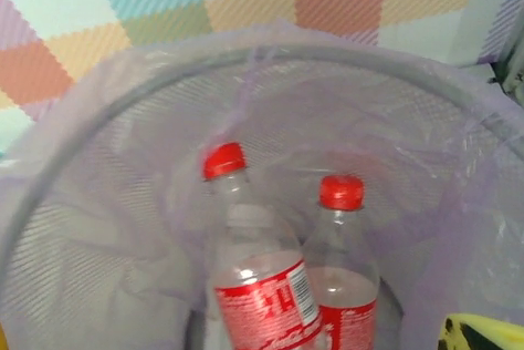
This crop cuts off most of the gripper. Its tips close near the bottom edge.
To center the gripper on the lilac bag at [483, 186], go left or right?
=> Right.
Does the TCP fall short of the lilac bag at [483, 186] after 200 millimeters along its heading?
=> No.
